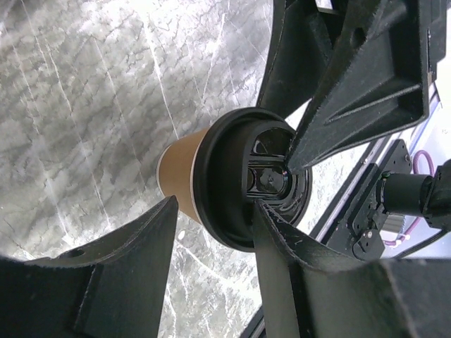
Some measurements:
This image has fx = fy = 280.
1. Along the line the hand is pointing, how far ahead of the fingertips does the tan cup at column 176, row 165 lie? Report lengths in meters.
0.043
2. Could you work out how far sideways the hand has to go to line up with the tan cup at column 176, row 165? Report lengths in meters.
left by 0.028
3. If we only count the gripper's forward direction, how far is the black lid from the fingertips? Report lengths in meters.
0.013
4. From the wrist camera view, is the black lid on the gripper's left side? (yes/no)
No
